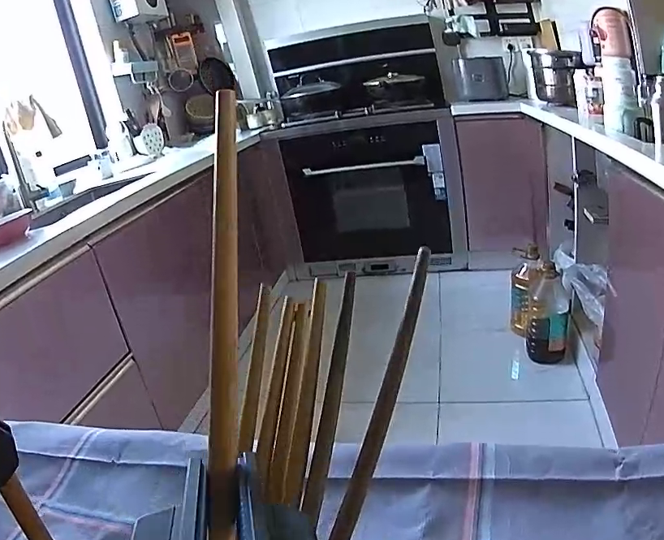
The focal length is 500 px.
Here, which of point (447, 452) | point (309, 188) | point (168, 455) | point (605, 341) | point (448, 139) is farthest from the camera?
point (309, 188)

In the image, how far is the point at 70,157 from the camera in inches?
78.60

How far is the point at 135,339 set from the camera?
4.079 ft

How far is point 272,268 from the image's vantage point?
8.052 feet

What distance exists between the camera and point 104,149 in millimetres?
2154

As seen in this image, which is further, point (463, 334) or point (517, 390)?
point (463, 334)

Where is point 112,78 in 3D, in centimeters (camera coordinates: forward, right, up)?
(210.3, -98.4, 95.8)

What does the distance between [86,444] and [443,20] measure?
2663 mm

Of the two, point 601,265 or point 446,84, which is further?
point 446,84

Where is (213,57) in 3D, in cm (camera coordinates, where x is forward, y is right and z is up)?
(267.8, -62.3, 126.2)

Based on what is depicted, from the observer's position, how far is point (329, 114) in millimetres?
2343

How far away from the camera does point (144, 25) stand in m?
2.349

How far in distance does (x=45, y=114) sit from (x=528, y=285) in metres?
1.699

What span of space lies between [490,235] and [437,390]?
998 millimetres

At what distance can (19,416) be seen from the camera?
79.9 centimetres

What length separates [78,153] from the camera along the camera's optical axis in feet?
6.752

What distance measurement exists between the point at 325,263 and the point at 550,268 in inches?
48.60

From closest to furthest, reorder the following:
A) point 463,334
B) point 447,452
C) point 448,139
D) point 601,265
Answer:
point 447,452 → point 601,265 → point 463,334 → point 448,139

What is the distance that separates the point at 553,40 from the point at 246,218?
181.9 cm

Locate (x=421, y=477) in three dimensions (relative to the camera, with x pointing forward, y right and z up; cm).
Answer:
(30.8, 6.4, -13.3)

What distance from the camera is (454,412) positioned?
148.0 cm

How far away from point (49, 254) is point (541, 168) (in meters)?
2.003
